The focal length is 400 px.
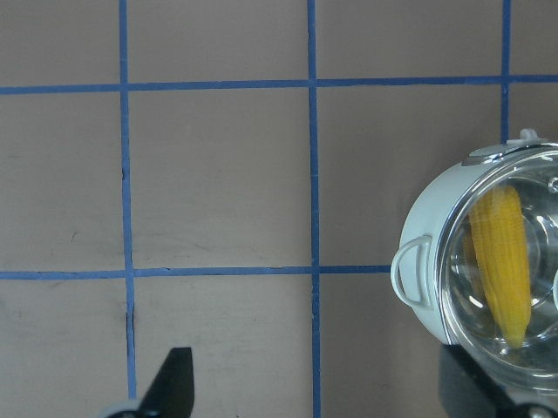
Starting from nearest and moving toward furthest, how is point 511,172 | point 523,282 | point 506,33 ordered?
point 511,172
point 523,282
point 506,33

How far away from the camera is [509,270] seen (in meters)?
0.430

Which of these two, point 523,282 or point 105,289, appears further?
point 105,289

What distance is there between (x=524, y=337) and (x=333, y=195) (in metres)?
0.271

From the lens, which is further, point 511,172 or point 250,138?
point 250,138

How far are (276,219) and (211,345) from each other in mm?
186

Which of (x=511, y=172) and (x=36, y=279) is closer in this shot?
(x=511, y=172)

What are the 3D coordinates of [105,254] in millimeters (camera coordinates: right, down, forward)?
(-229, 60, 523)

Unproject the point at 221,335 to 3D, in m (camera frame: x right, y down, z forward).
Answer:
(-0.080, 0.166, 0.524)

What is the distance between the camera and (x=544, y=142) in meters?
0.401

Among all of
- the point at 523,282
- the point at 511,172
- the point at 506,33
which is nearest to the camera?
the point at 511,172

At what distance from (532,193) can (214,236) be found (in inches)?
15.10

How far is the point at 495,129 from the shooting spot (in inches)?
20.15

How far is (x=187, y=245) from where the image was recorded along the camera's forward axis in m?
0.521

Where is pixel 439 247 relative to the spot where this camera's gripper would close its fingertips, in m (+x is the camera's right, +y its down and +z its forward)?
(0.139, -0.021, 0.227)

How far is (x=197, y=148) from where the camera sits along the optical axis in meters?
0.517

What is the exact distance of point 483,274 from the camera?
450 mm

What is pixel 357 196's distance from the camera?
0.516m

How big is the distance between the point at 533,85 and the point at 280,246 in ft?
1.251

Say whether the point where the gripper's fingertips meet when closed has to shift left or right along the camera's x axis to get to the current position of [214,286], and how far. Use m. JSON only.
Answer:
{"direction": "left", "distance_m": 0.101}

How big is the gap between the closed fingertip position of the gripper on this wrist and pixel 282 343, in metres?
0.382

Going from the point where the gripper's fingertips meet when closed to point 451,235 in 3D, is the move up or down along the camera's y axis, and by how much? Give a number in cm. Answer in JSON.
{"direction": "up", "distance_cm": 3.2}

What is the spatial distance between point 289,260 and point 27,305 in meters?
0.347

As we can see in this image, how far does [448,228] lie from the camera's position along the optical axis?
0.386 metres

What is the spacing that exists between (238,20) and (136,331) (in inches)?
16.60

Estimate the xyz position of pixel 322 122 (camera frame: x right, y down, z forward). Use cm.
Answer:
(5.0, -11.0, 51.4)

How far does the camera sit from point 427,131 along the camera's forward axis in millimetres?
513
